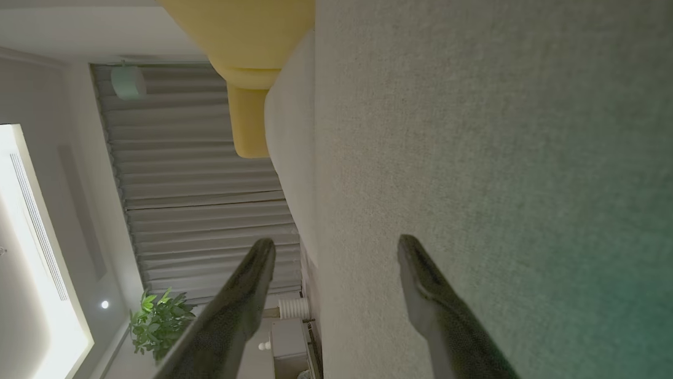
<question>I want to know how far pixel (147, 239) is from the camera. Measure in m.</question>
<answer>That's 3.660 m.</answer>
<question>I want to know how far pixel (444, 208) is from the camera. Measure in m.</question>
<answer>That's 0.133 m.</answer>
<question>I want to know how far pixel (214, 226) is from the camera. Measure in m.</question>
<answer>That's 3.813 m.</answer>
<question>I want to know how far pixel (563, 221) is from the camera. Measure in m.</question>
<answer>That's 0.086 m.</answer>
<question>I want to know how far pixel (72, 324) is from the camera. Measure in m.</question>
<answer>That's 2.752 m.</answer>
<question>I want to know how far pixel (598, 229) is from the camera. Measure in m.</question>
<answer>That's 0.078 m.</answer>
